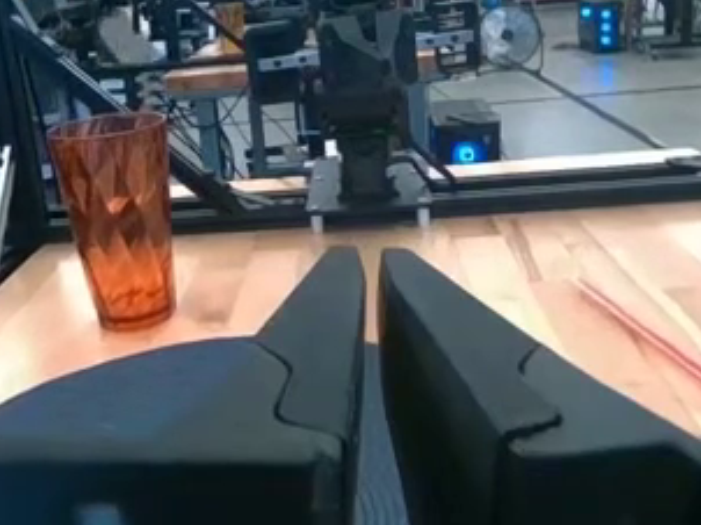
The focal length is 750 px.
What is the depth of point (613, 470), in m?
0.04
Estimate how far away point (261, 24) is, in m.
0.60
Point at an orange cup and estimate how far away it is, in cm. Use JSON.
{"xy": [117, 217], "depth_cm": 57.5}
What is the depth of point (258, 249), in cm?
74.7
